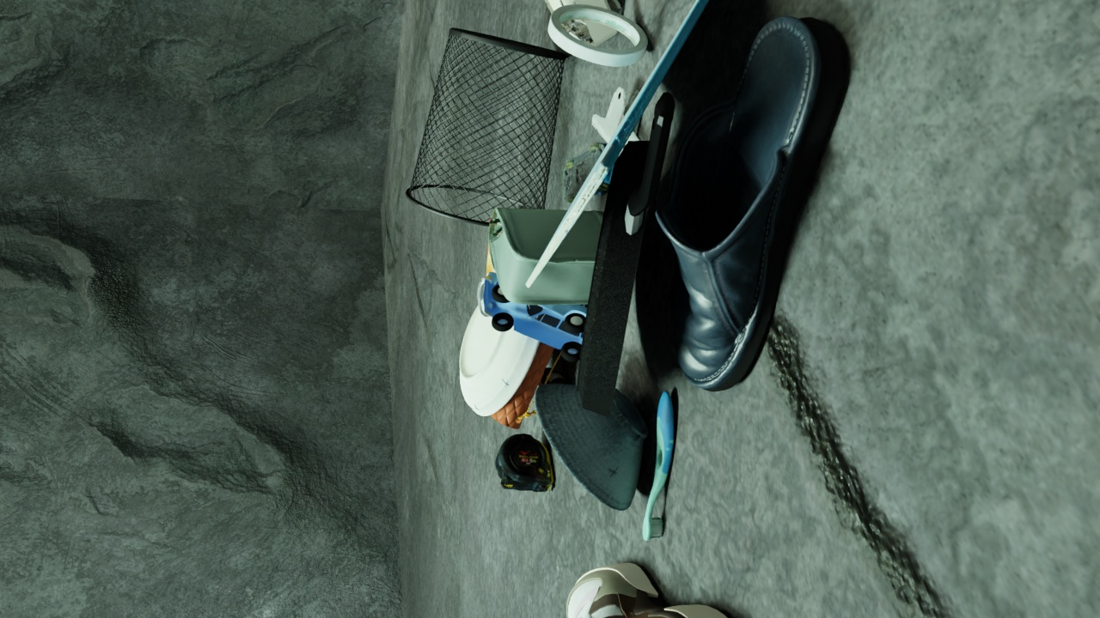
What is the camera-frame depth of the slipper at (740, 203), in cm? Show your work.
Opposite edges: (806, 18), (688, 380)
Physical span across the view ~ 25.9 cm
Span in the image = sqrt((806 - 688)**2 + (380 - 18)**2) = 381 px
Focal length ~ 790 px
Distance from the camera = focal length * physical span / span in the image = 790 * 25.9 / 381 = 53.7 cm
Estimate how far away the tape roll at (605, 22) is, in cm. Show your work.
Opposite edges: (549, 20), (646, 50)
Physical span across the view ~ 9.4 cm
Span in the image = sqrt((646 - 549)**2 + (50 - 20)**2) = 102 px
Distance from the camera = focal length * physical span / span in the image = 790 * 9.4 / 102 = 72.8 cm
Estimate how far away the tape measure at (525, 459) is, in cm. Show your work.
Opposite edges: (495, 464), (553, 464)
Physical span across the view ~ 7.5 cm
Span in the image = 553 - 495 = 58 px
Distance from the camera = focal length * physical span / span in the image = 790 * 7.5 / 58 = 102.2 cm
